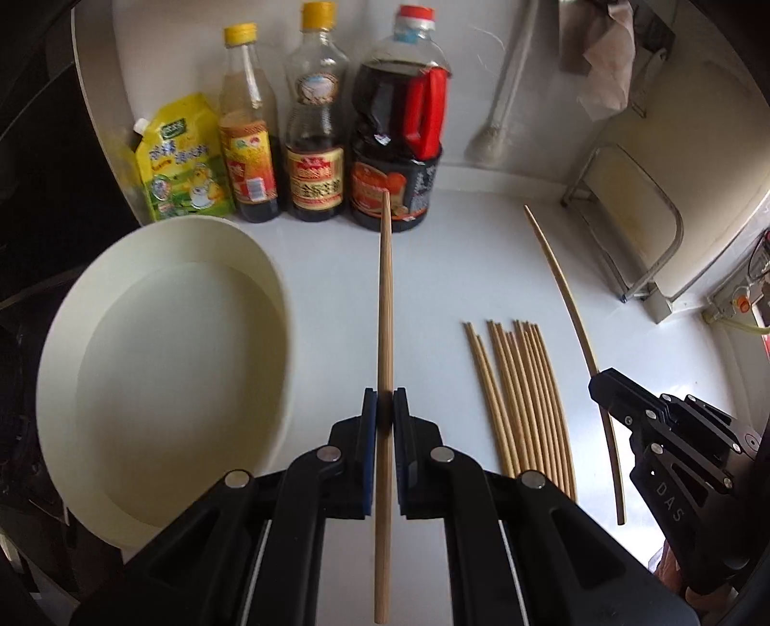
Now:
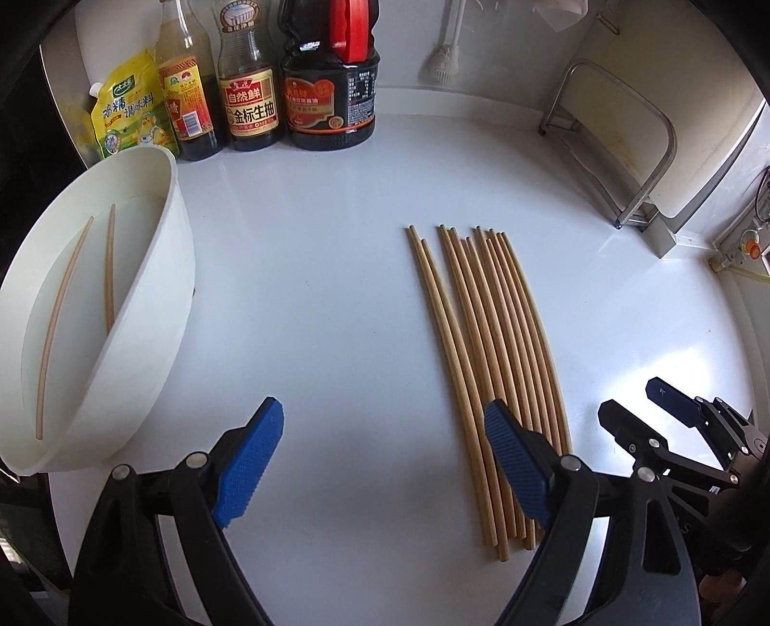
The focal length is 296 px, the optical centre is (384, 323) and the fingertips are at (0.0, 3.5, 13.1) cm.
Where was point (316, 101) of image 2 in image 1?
[387, 191]
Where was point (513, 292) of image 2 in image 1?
[542, 377]
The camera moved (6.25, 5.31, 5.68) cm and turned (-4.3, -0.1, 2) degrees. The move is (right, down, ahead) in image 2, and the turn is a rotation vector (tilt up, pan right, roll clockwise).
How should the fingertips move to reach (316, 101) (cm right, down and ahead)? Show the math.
In image 1: (387, 191)
Lens distortion: too large to triangulate
Depth by eye: about 21.8 cm
Right of the camera: about -6.4 cm
Down from the camera: about -21.1 cm
From the fingertips = (right, down, depth) - fingertips = (-6.4, -21.1, 21.8) - (0.0, 3.5, 13.1) = (-6.4, -24.6, 8.7) cm
Would the fingertips close on that exact spot? no
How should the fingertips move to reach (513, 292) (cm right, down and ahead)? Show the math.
In image 1: (542, 377)
Lens distortion: too large to triangulate
Depth by eye: about 21.0 cm
Right of the camera: about 9.8 cm
Down from the camera: about -2.3 cm
From the fingertips = (right, down, depth) - fingertips = (9.8, -2.3, 21.0) - (0.0, 3.5, 13.1) = (9.8, -5.8, 7.9) cm
Would the fingertips close on that exact spot? no
